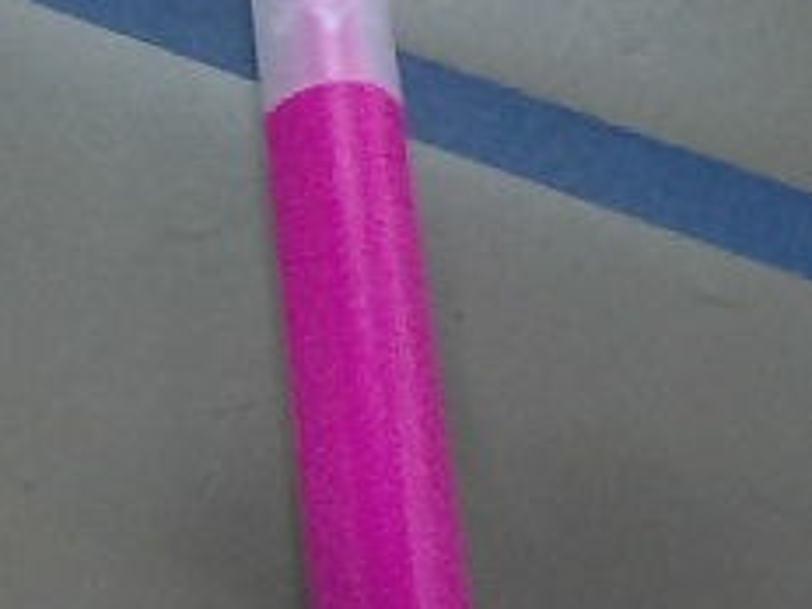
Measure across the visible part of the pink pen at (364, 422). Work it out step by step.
Physical size ~ 1.5 cm
Endpoints: (296, 430), (442, 413)
Size in the image = sqrt((442 - 296)**2 + (430 - 413)**2) = 147 px
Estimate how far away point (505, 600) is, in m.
0.168
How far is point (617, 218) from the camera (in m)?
0.183
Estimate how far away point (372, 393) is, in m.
0.167
